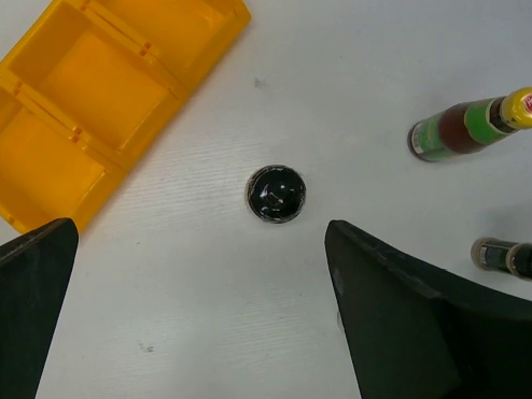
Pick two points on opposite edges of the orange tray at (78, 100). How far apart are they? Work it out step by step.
Real span ≈ 18.3 cm
Edges: (30, 29), (158, 132)
Span in pixels = √((158 − 30)² + (132 − 29)²) = 164 px
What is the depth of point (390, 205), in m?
0.52
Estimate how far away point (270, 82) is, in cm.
53.4
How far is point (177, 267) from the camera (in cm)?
52.3
